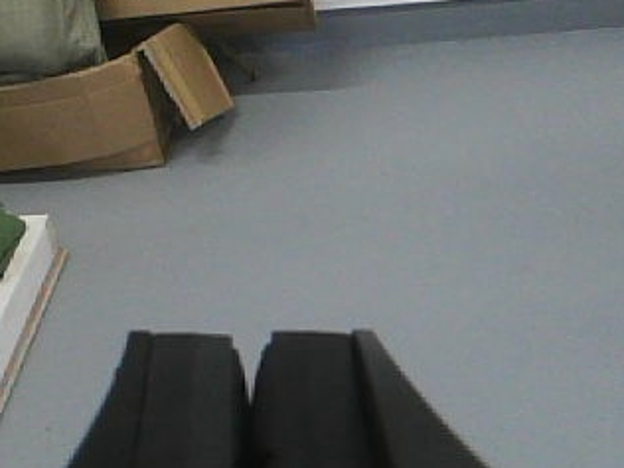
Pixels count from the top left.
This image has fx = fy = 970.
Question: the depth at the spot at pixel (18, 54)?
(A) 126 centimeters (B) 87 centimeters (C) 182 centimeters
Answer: (C)

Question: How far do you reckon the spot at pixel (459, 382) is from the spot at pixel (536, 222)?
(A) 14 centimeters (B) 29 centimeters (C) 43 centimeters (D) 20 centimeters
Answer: (C)

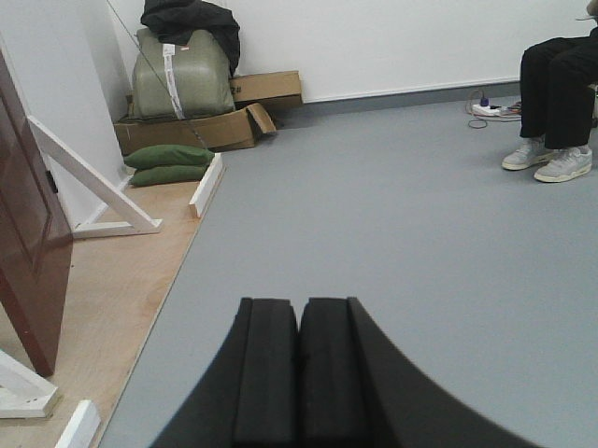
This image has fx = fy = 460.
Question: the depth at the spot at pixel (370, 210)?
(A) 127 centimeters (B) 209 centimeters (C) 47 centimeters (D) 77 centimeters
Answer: (B)

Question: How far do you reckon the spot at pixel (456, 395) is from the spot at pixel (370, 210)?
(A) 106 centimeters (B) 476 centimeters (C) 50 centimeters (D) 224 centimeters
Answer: (A)

